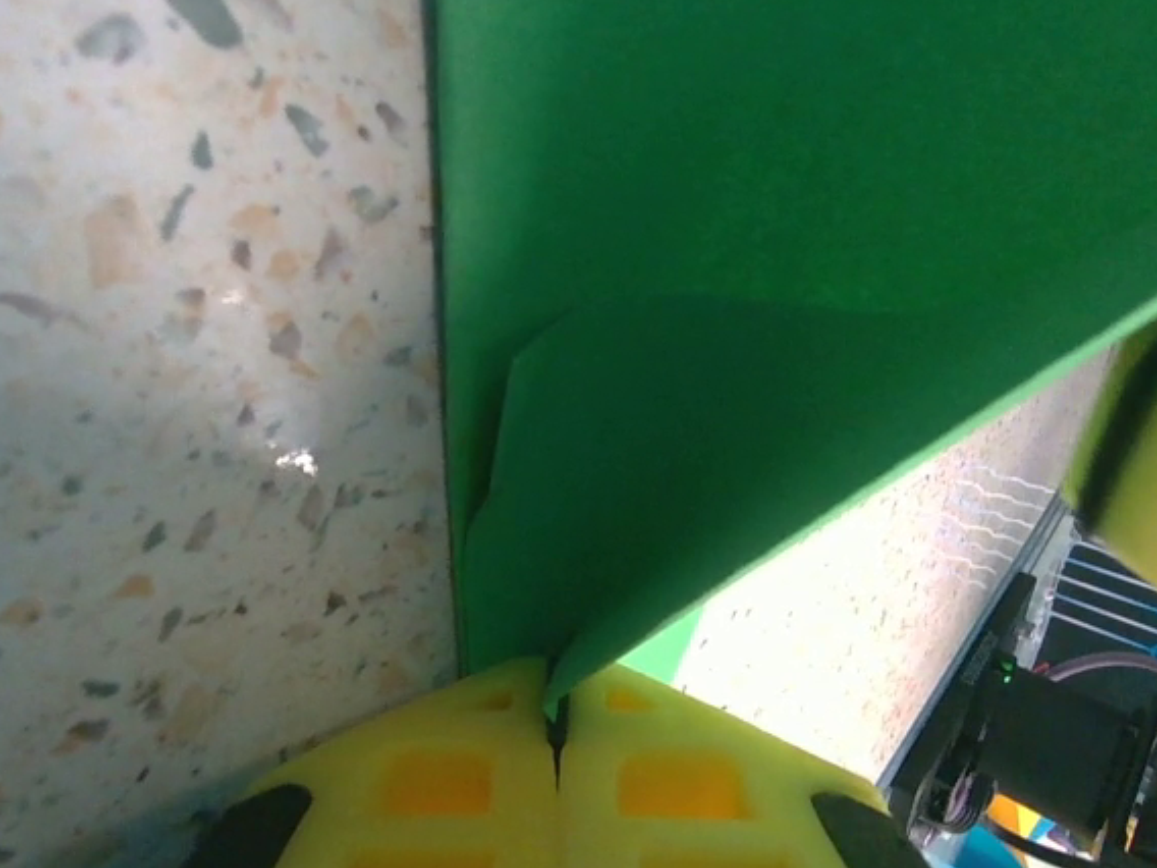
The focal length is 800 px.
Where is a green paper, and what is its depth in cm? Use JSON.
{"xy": [799, 188], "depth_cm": 6.3}
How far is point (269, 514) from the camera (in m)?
0.061
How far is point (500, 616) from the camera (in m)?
0.082
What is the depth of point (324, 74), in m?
0.054
